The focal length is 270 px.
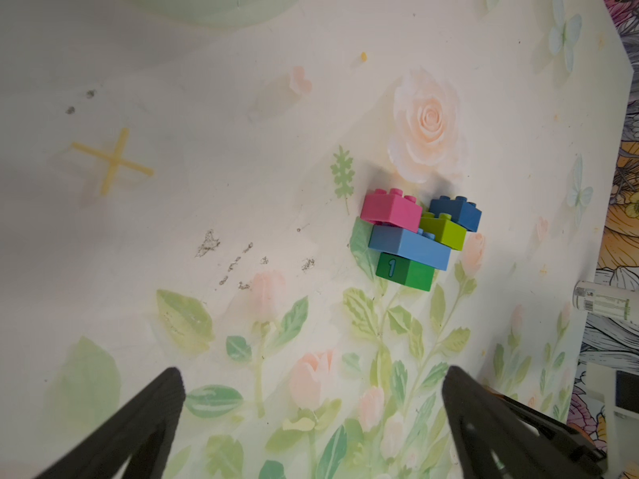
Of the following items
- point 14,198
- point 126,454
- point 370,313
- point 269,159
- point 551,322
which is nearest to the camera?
point 126,454

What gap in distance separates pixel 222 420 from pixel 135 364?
2.60 inches

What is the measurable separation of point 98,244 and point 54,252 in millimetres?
16

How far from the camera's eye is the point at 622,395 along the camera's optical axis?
0.839ft

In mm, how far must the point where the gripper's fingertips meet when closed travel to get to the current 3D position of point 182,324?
98

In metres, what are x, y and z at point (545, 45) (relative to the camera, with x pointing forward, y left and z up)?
(0.347, -0.294, 0.237)

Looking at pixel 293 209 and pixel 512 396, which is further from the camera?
pixel 512 396

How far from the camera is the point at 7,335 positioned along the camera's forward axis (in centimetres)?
11.9

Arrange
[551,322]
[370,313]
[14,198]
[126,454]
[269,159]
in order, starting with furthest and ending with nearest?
1. [551,322]
2. [370,313]
3. [269,159]
4. [14,198]
5. [126,454]

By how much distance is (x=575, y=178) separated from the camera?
439 millimetres

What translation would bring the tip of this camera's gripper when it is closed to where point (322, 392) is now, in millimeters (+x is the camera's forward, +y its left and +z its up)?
(118, -3, -65)

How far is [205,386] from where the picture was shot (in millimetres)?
167

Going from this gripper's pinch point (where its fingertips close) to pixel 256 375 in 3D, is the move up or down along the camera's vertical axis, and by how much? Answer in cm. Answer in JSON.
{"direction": "down", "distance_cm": 3.8}

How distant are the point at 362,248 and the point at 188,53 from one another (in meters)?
0.165

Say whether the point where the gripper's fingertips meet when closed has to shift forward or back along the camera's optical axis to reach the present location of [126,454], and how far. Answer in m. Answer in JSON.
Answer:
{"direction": "back", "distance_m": 0.030}

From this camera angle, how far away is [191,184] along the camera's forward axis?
149 mm

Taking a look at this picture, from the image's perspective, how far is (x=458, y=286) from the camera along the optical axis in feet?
0.974

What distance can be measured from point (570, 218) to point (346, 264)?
45.6 centimetres

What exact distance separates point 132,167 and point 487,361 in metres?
0.418

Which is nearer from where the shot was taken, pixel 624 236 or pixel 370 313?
pixel 370 313

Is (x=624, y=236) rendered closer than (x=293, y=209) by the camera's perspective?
No

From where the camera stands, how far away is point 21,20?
0.108 meters

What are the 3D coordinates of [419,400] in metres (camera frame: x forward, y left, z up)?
(0.282, -0.102, -0.155)

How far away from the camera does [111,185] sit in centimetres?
13.1

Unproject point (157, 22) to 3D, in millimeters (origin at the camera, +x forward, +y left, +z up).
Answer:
(133, 83, 104)

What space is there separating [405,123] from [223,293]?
0.635ft

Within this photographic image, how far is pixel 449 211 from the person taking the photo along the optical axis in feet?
0.785
